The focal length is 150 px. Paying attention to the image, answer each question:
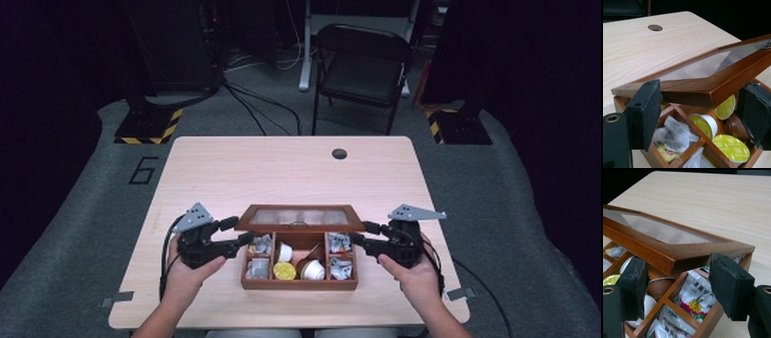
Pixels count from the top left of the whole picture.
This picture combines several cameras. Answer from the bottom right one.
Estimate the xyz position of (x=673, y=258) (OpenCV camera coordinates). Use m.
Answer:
(-0.007, 0.002, 0.078)

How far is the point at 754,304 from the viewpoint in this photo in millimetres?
73

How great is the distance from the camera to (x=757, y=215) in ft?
1.197

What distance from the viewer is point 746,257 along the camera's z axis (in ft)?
0.774

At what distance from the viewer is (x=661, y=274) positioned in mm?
289

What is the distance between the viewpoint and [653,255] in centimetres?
8.3

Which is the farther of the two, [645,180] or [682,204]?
[645,180]

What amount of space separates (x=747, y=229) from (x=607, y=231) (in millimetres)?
299

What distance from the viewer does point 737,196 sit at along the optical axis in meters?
0.429

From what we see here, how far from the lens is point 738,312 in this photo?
0.253 feet

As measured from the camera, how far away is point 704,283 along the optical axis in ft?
0.726

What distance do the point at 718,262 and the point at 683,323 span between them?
0.498 feet

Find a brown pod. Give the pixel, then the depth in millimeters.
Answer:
[659,287], 228 millimeters

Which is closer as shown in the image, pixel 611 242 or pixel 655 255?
pixel 655 255

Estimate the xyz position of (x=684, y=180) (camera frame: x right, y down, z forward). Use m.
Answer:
(-0.010, -0.268, 0.555)

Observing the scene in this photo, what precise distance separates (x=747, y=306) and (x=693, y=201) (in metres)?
0.413

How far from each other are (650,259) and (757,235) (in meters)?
0.295

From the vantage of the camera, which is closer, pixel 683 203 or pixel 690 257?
pixel 690 257
